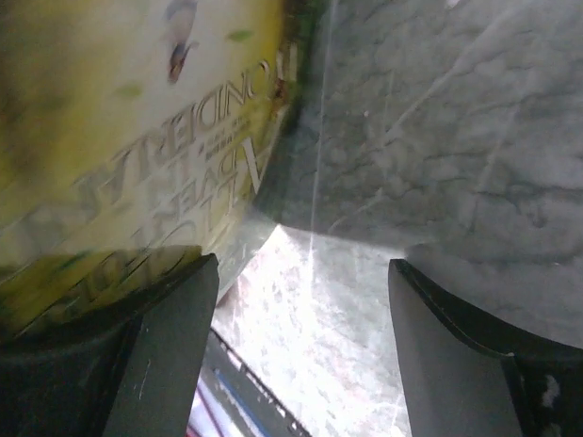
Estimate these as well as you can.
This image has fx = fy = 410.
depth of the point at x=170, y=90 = 0.099 metres.
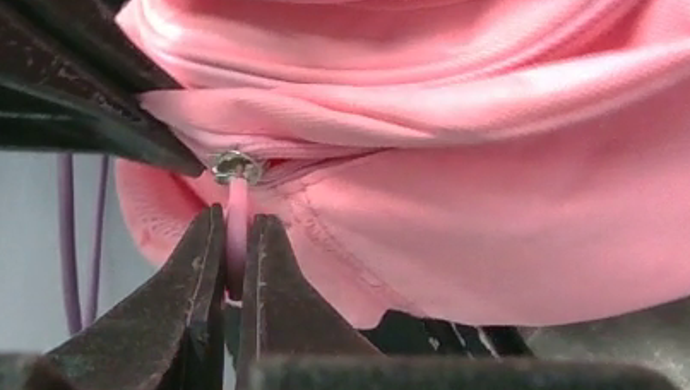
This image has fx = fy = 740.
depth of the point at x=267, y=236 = 0.127 metres.
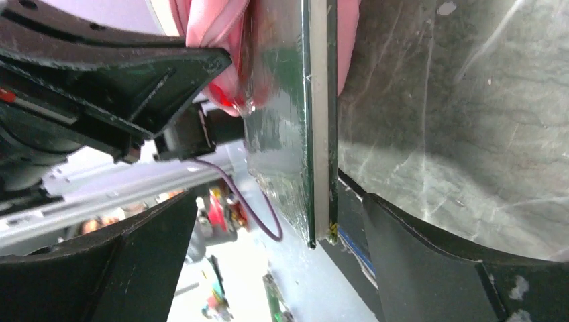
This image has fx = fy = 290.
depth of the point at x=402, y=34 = 0.156 metres.
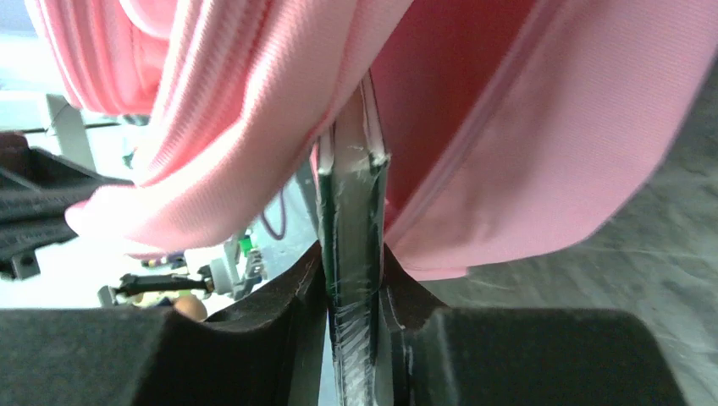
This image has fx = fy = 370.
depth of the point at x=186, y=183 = 0.085 metres.
